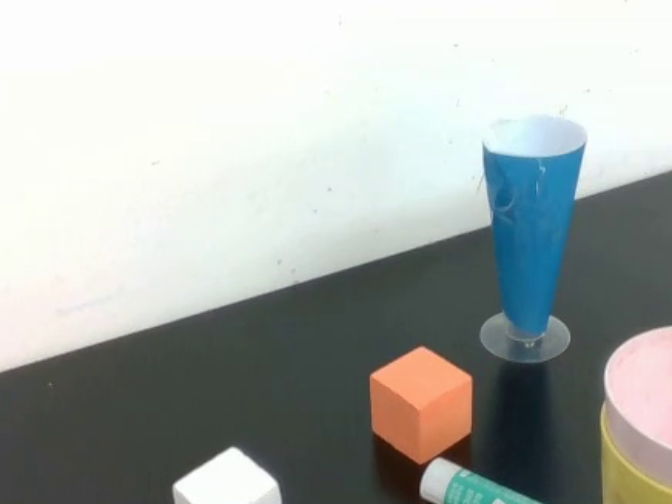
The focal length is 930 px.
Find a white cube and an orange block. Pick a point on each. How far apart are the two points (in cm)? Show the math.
White cube: pixel (228, 501), depth ≈ 40.6 cm
Orange block: pixel (421, 393), depth ≈ 44.6 cm
Difference in the image plane ≈ 9.3 cm
Depth difference = 44.6 − 40.6 = 4.0 cm
Distance = √(difference in the image plane² + depth difference²) = √(9.3² + 4.0²) = 10.1 cm
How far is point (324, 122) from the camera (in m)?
0.59
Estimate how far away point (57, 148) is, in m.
0.51
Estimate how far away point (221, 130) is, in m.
0.56
